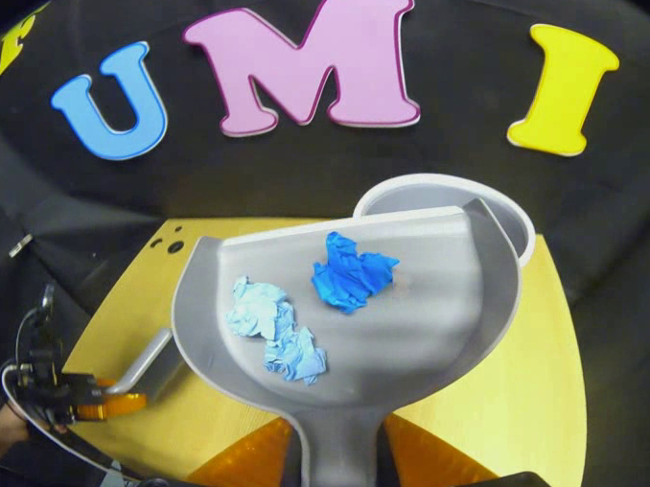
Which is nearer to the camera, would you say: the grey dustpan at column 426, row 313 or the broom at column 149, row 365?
the grey dustpan
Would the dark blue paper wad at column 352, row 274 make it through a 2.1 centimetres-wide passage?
nope
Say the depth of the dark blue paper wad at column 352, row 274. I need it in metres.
approximately 0.187 metres
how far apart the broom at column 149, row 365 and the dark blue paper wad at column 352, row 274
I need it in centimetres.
approximately 32.2 centimetres
